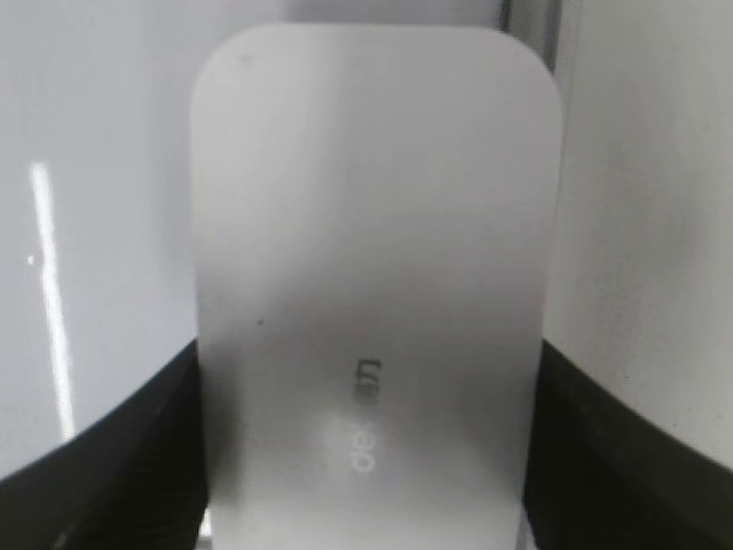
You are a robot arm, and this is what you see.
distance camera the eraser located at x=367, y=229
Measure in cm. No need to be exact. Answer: 9 cm.
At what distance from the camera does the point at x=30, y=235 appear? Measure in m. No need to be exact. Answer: That's 0.17 m.
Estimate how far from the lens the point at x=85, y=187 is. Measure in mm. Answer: 168 mm from the camera.
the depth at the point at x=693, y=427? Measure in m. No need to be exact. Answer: Its depth is about 0.18 m.
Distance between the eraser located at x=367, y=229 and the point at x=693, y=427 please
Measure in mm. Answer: 143 mm or so.
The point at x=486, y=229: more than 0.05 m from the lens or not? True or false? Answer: true
